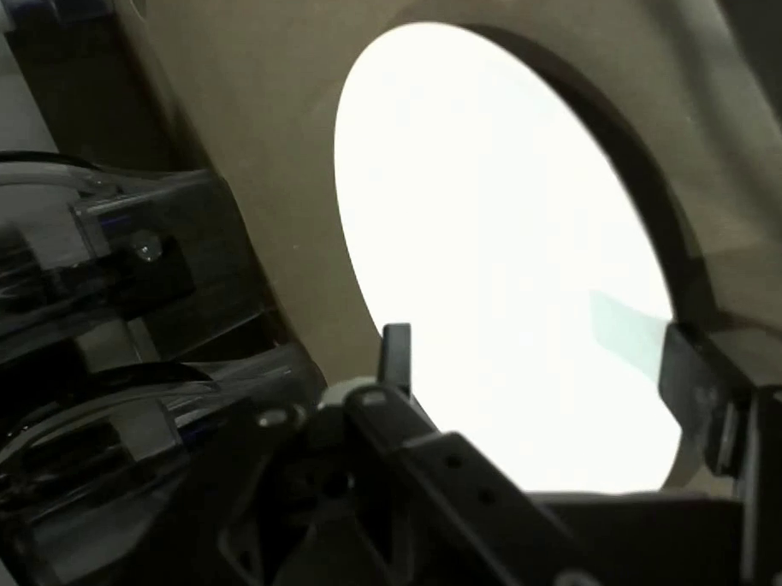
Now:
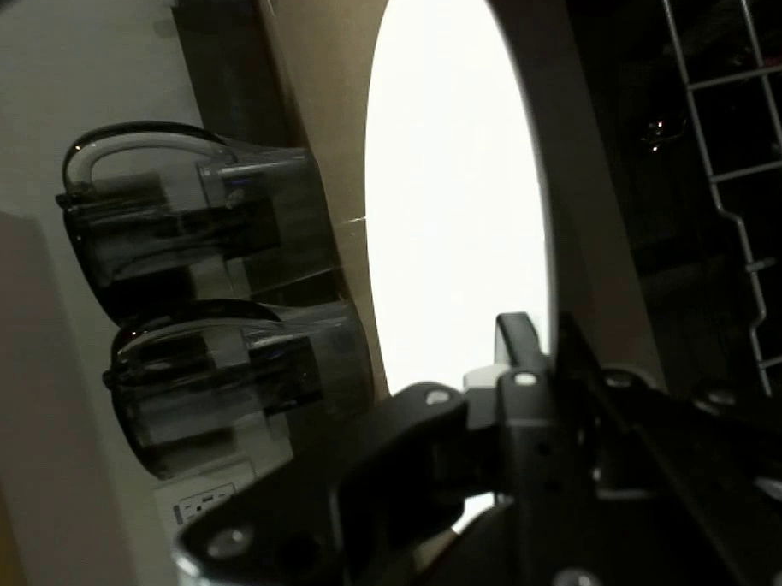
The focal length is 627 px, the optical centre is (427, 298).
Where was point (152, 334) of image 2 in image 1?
[36, 429]
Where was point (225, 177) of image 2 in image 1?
[102, 213]
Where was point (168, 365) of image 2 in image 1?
[66, 472]
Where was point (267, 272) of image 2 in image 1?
[179, 330]
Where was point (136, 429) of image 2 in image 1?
[32, 568]
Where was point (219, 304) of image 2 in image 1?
[125, 372]
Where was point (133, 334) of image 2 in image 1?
[8, 435]
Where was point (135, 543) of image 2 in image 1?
out of view
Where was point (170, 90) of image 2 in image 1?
[19, 135]
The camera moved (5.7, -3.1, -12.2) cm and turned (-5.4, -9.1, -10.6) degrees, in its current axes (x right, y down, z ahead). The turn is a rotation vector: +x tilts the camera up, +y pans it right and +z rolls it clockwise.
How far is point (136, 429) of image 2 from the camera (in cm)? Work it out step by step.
Same point in image 1: (32, 568)
Lens distortion: small
Corrected for the turn = (32, 568) rotated by (5.4, 9.1, 10.6) degrees = (136, 422)
Parallax in y = 422 − 429 = -7 px, too small to triangulate
Depth ≈ 61.7 cm
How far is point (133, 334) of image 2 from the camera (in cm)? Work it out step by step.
Same point in image 1: (8, 435)
Lens distortion: small
Corrected for the turn = (8, 435) rotated by (5.4, 9.1, 10.6) degrees = (131, 303)
Parallax in y = 303 − 334 = -31 px
Pixels from centre = 303 − 298 = 5 px
Depth = (focal length × move down − pixels from centre × move ahead) ÷ parallax = (627 × (-3.1) − 5 × (-12.2)) ÷ (-31) = (-1943.7 − (-61)) ÷ (-31) = -1882.7 ÷ (-31) = 60.7 cm
